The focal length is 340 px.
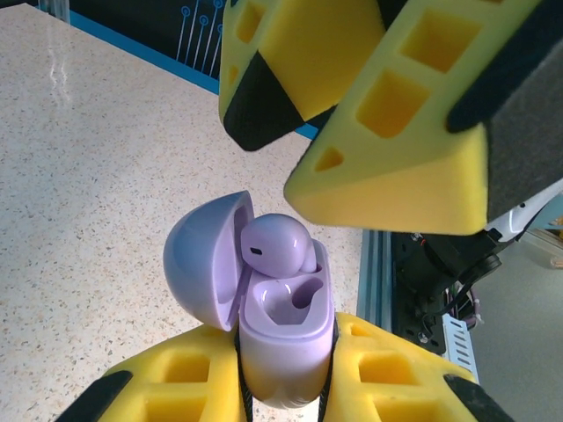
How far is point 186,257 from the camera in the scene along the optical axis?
0.068m

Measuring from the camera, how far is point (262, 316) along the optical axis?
6.9 cm

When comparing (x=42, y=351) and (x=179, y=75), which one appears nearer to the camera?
(x=42, y=351)

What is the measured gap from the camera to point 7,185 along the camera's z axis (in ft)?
1.198

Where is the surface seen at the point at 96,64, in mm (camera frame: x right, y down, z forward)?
(-312, -246, 572)

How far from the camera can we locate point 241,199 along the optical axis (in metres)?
0.091

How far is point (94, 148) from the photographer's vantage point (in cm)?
44.5

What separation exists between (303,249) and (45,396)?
0.951 feet

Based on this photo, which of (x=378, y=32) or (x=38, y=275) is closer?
(x=378, y=32)

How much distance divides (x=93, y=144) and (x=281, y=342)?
471mm

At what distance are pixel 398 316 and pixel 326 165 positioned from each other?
0.412 m

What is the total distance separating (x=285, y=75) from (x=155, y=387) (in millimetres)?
79

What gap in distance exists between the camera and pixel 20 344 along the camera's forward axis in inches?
10.83

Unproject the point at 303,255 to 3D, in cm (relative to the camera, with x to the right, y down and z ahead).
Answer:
(0.5, 1.1, 8.0)

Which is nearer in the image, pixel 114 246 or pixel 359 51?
pixel 359 51

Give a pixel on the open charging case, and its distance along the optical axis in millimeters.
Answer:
[286,344], 64 millimeters

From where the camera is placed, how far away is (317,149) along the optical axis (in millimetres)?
65

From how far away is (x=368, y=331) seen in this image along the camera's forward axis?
76 mm
